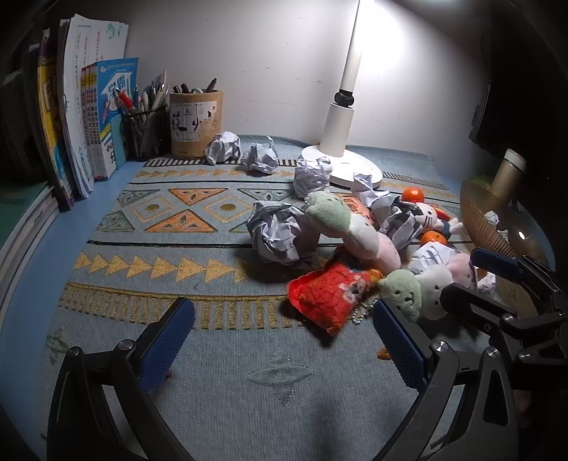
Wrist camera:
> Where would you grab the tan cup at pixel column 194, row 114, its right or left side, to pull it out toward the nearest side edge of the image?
Left.
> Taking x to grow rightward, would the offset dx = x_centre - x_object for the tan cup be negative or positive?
Positive.
